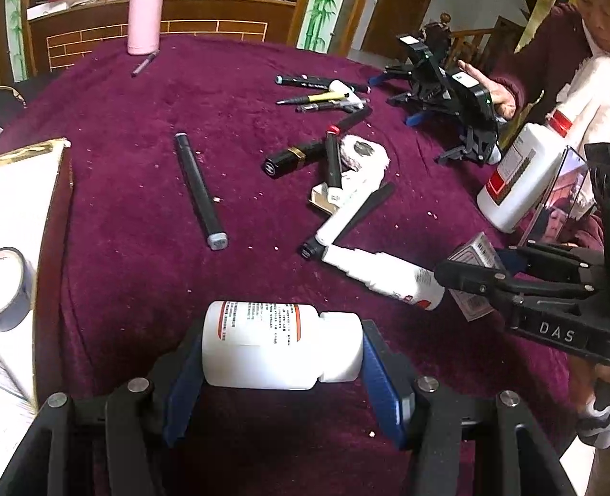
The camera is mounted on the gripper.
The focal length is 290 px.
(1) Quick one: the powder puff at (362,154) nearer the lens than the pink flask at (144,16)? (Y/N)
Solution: Y
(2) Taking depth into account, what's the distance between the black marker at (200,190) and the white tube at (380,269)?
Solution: Around 0.154 meters
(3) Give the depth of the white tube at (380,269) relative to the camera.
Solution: Around 0.213 meters
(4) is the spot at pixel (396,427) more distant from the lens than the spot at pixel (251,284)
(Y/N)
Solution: N
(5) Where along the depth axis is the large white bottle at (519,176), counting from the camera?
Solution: Around 0.294 meters
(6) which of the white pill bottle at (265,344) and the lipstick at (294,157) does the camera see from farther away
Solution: The lipstick
